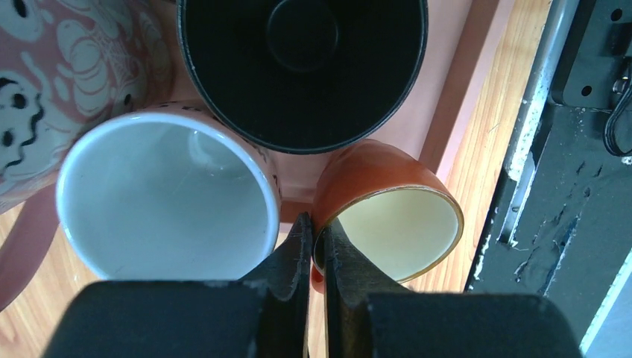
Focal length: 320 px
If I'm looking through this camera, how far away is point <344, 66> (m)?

The depth is 0.141 meters.

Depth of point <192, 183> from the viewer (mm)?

It's about 168 millimeters away.

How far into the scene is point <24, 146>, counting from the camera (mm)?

Depth: 74 millimeters.

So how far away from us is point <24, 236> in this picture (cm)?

Point <24, 236> sits about 12.7 centimeters away.

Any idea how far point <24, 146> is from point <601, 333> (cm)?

approx 40.5 centimeters

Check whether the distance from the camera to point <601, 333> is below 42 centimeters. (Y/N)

Y

